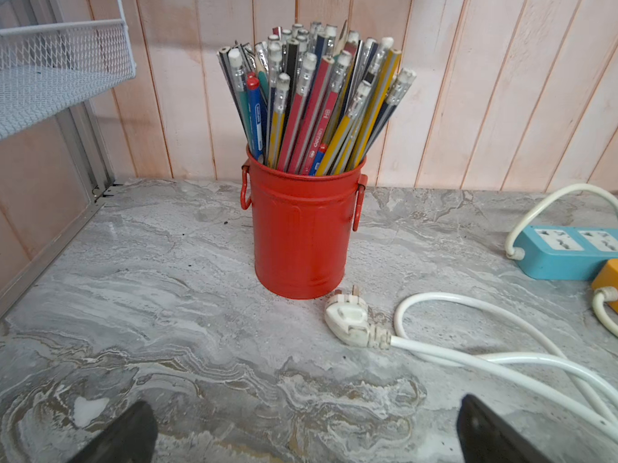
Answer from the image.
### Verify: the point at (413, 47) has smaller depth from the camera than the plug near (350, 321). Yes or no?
No.

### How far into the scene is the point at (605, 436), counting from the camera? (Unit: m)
0.197

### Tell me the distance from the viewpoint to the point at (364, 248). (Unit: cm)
33.5

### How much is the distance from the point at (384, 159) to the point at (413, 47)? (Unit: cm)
14.2

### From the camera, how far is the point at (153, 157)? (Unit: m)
0.455

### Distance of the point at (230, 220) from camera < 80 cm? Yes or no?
Yes.

